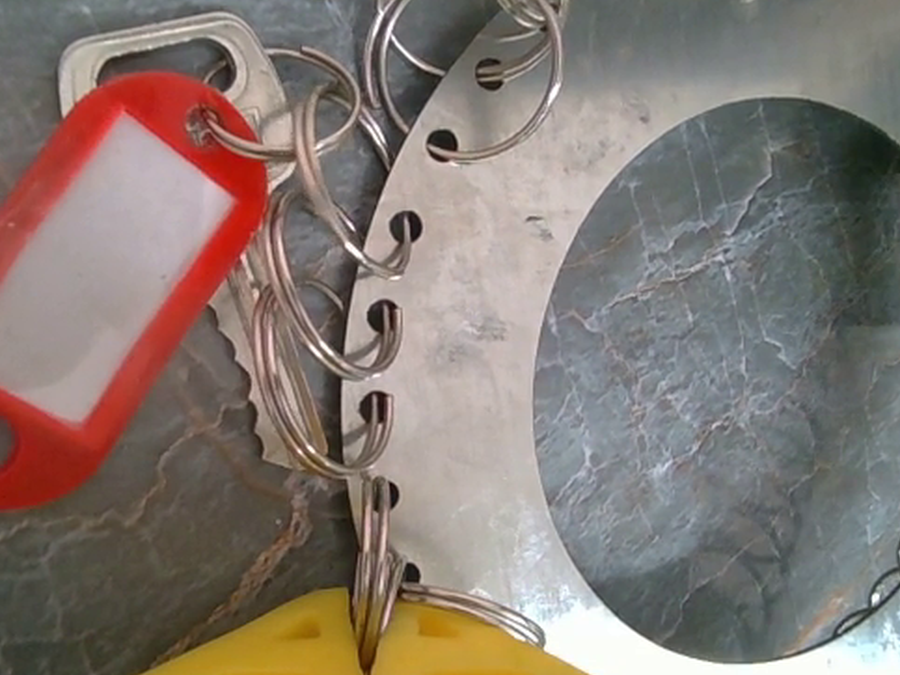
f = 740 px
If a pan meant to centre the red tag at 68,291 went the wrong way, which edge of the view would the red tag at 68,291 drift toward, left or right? left
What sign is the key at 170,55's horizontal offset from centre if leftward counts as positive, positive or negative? positive
